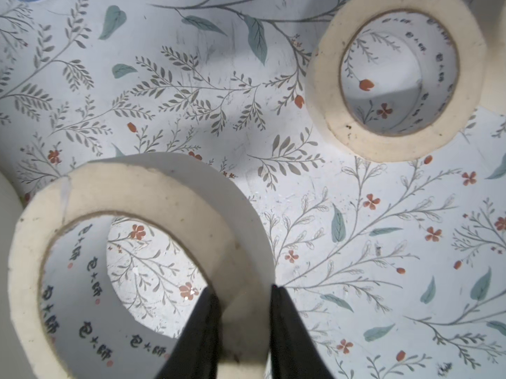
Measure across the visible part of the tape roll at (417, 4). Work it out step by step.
Physical size: about 11.8 cm
Edge pixels: (325, 32), (473, 109)
Apparent size = sqrt((473 - 325)^2 + (109 - 32)^2) = 167 px
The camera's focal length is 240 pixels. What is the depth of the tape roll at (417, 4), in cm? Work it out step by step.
Distance = focal length * physical size / apparent size = 240 * 11.8 / 167 = 17.0 cm
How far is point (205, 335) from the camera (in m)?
0.069
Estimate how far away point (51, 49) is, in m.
0.218
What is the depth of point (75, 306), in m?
0.109
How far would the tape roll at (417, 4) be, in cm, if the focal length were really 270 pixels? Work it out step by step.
Distance = focal length * physical size / apparent size = 270 * 11.8 / 167 = 19.1 cm
